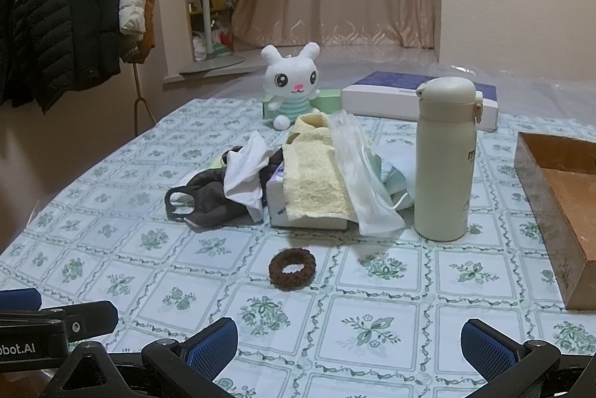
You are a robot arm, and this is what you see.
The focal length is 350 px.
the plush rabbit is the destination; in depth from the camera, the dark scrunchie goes farther
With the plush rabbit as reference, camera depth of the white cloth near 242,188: closer.
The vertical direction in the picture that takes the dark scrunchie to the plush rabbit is up.
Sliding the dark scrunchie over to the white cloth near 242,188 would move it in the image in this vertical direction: up.
